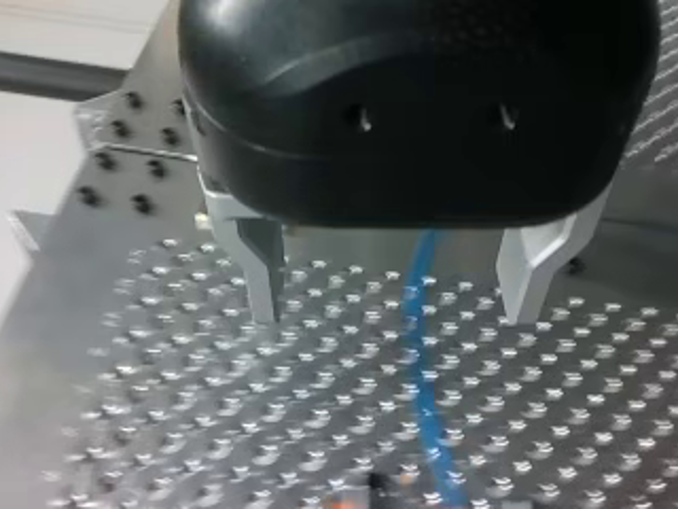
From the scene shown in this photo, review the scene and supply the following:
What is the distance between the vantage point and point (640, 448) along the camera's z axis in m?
0.292

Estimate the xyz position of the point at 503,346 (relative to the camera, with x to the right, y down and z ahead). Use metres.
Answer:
(0.082, 0.046, 0.320)

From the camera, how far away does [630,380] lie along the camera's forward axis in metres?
0.314

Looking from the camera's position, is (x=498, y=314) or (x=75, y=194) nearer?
(x=498, y=314)

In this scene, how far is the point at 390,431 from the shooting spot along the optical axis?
284 mm

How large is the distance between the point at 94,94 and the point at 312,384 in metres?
0.308

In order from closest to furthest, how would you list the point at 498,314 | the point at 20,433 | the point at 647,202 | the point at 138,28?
the point at 20,433
the point at 498,314
the point at 647,202
the point at 138,28

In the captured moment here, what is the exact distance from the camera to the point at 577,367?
31.6 centimetres

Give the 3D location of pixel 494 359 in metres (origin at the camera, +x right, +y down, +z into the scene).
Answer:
(0.077, 0.052, 0.315)

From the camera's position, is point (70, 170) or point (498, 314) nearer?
point (498, 314)

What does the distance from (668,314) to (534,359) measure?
87mm

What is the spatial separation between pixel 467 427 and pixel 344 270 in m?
0.105

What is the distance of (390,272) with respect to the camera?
0.347 m

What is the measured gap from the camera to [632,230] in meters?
0.389

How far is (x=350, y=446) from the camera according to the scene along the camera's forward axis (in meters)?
0.278

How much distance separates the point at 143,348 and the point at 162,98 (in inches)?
7.62

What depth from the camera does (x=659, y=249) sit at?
379 mm

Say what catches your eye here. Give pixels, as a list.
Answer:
- cable [418, 350]
